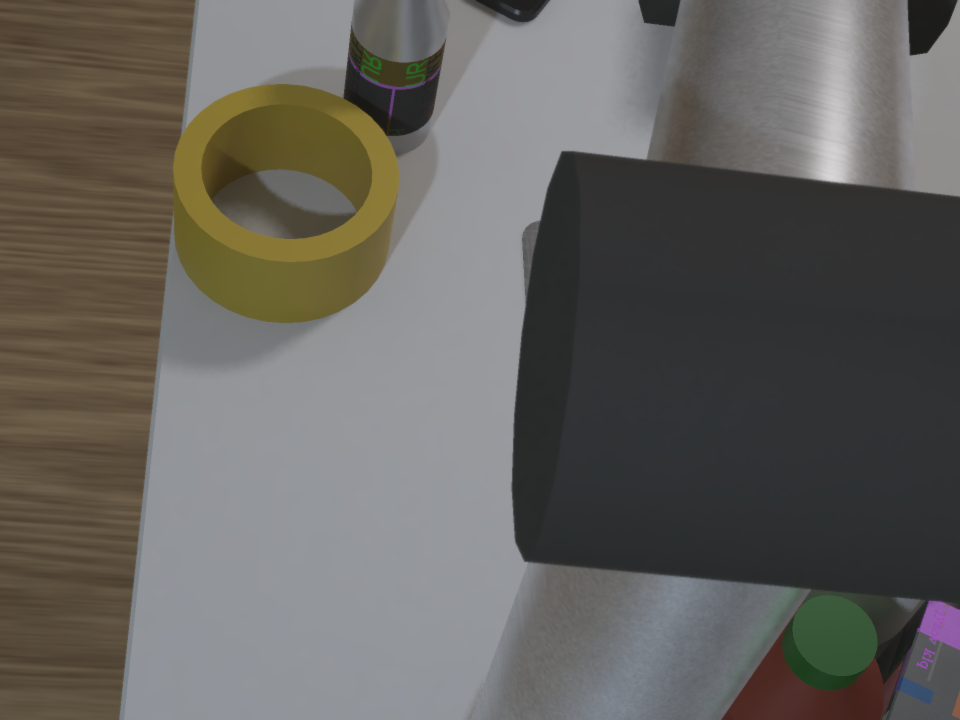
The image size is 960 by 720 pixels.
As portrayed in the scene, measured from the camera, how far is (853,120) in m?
0.315

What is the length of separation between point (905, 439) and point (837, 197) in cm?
4.0

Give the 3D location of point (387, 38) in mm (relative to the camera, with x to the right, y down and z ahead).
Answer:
(-42, -144, 807)

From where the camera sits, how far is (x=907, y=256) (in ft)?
0.870

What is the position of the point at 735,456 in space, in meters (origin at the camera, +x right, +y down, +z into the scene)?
(0.037, 0.014, 0.259)

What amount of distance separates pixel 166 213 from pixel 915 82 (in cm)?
101.8

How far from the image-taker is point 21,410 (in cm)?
166.7

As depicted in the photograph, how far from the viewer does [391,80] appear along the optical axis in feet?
2.719

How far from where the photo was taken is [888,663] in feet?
2.394

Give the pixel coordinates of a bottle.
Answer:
[817,668]

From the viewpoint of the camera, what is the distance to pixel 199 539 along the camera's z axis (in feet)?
2.467

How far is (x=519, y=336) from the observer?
829 mm

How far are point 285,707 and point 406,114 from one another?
0.954 ft

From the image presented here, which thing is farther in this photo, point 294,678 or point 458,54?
point 458,54

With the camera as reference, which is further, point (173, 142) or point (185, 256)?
point (173, 142)

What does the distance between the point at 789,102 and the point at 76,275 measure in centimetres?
150.9

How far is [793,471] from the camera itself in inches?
10.23

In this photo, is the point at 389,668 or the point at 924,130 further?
the point at 924,130
